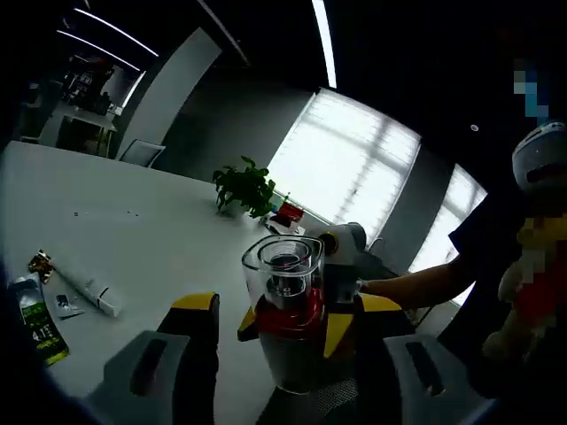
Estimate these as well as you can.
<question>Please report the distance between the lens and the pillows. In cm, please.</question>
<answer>This photo doesn't show any pillows.</answer>
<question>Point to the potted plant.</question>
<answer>(244, 186)</answer>
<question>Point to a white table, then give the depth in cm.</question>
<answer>(133, 230), 39.1cm</answer>
